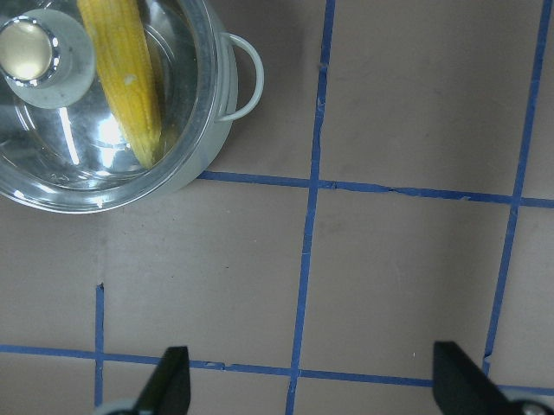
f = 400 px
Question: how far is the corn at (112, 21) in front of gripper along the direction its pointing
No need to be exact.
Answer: 21 centimetres

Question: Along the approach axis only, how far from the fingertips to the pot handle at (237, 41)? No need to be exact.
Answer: 18 centimetres

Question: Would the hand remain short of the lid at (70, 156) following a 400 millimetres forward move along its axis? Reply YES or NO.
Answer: NO

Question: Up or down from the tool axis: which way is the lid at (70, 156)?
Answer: Up

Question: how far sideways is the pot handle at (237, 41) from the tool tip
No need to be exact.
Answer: Left: 5 centimetres

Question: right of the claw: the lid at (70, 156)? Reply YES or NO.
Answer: NO

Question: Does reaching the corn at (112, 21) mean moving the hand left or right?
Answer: Left

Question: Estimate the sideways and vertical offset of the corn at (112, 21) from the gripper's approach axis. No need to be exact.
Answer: Left: 16 centimetres, up: 20 centimetres

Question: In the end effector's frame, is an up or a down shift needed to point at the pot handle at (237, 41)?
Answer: Up

